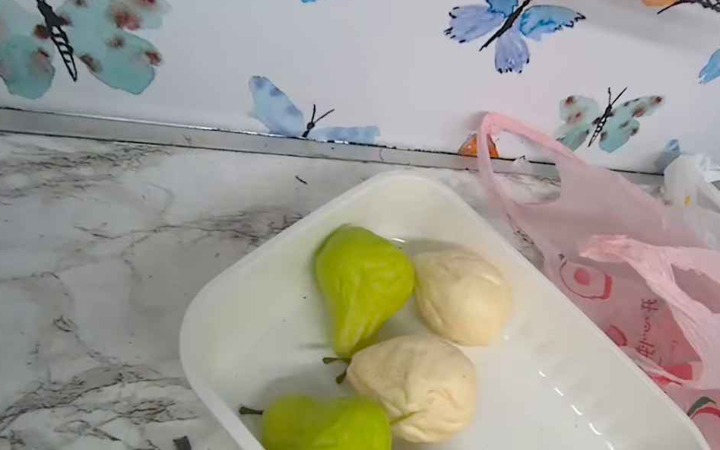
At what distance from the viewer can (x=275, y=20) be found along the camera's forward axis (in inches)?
17.41

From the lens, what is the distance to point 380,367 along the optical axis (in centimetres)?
34.1

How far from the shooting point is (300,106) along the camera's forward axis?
510mm

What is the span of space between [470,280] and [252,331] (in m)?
0.163

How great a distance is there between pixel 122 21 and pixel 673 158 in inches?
26.44

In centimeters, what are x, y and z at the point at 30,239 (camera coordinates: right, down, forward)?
(-22.1, 1.2, 39.5)

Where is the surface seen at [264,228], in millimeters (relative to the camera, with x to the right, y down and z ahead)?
(-75, 4, 447)

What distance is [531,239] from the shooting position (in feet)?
1.722

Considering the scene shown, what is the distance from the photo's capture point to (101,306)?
37.8cm

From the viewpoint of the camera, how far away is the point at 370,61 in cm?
48.4

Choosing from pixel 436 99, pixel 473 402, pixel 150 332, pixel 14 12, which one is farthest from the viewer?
pixel 436 99

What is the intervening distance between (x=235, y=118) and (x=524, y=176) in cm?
31.9

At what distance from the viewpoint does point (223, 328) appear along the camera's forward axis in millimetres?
354

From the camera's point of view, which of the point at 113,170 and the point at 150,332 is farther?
the point at 113,170

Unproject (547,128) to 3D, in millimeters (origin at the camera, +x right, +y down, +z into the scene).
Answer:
(224, -107, 586)

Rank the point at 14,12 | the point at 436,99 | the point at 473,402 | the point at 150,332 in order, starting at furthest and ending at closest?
1. the point at 436,99
2. the point at 14,12
3. the point at 150,332
4. the point at 473,402

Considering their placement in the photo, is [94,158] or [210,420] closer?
[210,420]

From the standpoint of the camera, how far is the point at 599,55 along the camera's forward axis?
1.702ft

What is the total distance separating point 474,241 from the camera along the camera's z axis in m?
0.414

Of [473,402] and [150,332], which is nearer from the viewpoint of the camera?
[473,402]

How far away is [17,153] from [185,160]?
111mm

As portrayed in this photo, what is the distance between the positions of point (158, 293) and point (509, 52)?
37.3 centimetres

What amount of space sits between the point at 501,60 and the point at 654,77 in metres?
0.204
